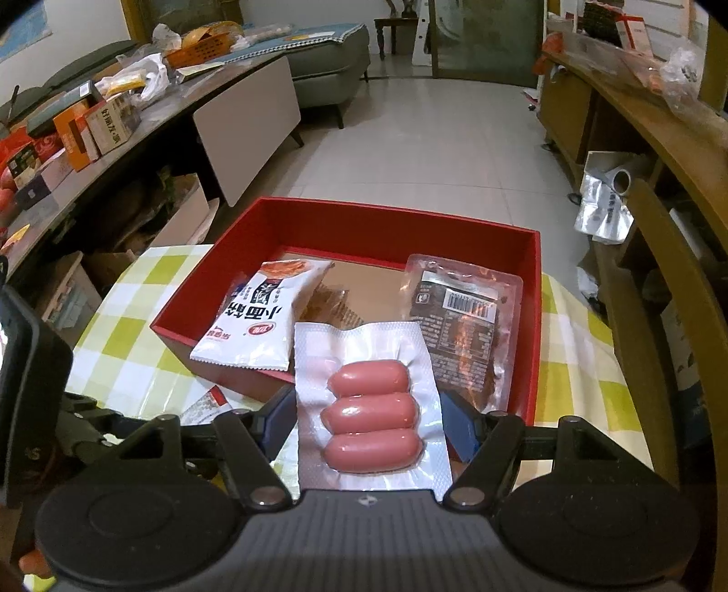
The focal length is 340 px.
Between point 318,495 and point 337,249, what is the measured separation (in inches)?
12.61

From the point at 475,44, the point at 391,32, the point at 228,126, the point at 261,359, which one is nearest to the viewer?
the point at 261,359

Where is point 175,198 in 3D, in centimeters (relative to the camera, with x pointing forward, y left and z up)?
(59.7, 40.1, 24.6)

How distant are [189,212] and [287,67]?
0.693 meters

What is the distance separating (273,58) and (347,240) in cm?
91.0

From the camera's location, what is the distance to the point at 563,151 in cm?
79.4

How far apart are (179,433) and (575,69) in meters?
1.027

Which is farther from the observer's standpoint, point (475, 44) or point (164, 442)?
point (475, 44)

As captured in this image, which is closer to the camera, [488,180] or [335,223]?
[335,223]

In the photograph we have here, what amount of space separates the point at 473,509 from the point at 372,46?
3381 mm

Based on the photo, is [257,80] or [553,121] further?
[553,121]

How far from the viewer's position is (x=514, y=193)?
858mm

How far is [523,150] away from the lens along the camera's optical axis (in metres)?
1.027

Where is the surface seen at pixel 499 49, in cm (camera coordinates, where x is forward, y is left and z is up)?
(152.4, -84.1, 169.1)

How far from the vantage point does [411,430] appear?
0.430 feet

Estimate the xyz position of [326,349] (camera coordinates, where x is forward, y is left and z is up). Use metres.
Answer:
(0.149, 0.018, -0.014)

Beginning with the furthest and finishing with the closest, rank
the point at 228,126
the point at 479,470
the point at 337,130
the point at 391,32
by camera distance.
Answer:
the point at 391,32
the point at 337,130
the point at 228,126
the point at 479,470

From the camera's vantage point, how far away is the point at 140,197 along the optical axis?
1.900 ft

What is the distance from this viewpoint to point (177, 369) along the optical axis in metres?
0.291

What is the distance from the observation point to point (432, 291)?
0.237 m

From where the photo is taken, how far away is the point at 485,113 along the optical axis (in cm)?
127.8

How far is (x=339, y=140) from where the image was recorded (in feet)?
3.829

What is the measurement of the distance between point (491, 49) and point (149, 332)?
2.342 metres
